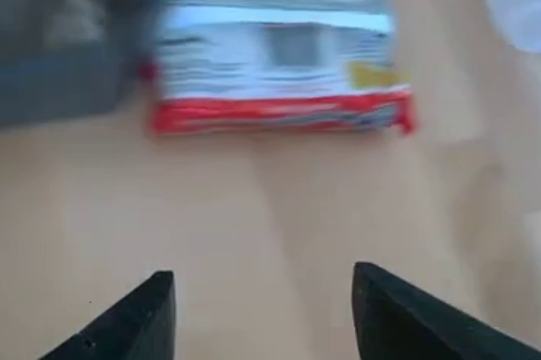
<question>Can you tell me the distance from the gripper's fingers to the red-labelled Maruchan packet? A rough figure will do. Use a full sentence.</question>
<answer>The red-labelled Maruchan packet lies roughly 146 millimeters from the fingertips.</answer>
